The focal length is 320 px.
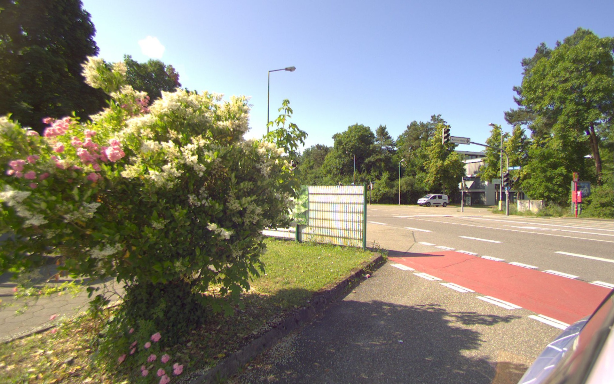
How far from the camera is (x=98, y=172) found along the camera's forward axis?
208 centimetres

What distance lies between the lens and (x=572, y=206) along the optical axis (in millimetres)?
26926

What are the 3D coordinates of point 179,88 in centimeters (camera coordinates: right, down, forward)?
(-97, -75, 248)

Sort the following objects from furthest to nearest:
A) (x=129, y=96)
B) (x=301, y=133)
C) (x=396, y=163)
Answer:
(x=396, y=163)
(x=301, y=133)
(x=129, y=96)

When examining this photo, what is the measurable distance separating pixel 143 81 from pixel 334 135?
254ft

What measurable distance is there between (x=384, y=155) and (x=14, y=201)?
62420 mm

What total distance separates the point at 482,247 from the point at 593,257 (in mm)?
2081

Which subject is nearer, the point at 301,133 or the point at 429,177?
the point at 301,133

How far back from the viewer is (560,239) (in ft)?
29.7

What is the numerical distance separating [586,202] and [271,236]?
28.3m

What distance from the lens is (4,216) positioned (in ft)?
5.81

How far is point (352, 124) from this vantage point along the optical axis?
69.0m

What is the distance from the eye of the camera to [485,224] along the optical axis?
13243 millimetres

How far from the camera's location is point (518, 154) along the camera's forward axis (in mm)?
40517

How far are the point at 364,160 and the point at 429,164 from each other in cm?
1477

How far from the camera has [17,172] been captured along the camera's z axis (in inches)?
71.5

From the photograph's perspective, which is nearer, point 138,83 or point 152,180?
point 152,180

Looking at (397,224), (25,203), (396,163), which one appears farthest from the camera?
(396,163)

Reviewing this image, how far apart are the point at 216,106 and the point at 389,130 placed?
6448 cm

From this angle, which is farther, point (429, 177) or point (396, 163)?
point (396, 163)

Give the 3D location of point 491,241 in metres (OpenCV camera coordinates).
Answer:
(5.25, 1.42, 8.82)

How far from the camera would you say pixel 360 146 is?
6312cm

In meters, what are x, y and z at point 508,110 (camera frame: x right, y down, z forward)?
(23.18, -8.41, 35.73)
